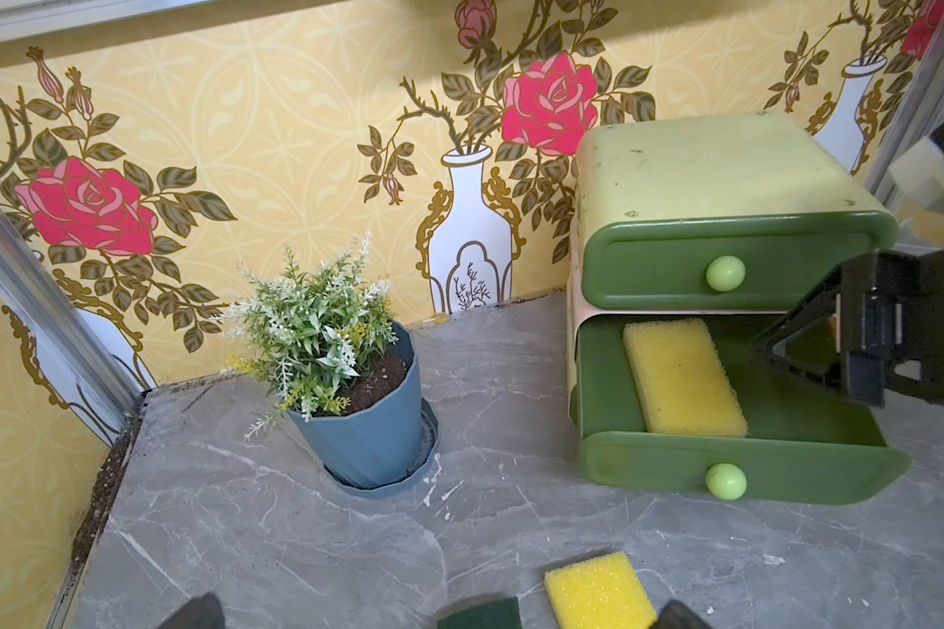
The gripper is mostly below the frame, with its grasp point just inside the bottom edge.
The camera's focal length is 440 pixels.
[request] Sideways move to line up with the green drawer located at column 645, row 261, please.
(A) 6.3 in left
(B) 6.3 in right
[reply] (B) 6.3 in right
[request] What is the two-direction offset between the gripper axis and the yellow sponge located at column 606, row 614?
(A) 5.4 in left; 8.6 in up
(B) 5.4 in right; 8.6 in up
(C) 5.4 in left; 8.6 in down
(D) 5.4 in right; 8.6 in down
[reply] (D) 5.4 in right; 8.6 in down
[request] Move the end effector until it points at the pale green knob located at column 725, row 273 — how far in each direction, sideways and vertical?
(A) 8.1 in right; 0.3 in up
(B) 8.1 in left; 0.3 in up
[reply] (A) 8.1 in right; 0.3 in up
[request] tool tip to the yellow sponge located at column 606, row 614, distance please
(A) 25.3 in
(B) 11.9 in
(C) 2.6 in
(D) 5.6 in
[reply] (B) 11.9 in
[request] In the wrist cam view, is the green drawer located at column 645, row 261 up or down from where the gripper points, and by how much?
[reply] 0.4 in up
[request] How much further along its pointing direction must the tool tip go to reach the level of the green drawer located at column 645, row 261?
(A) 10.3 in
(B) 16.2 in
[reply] (A) 10.3 in
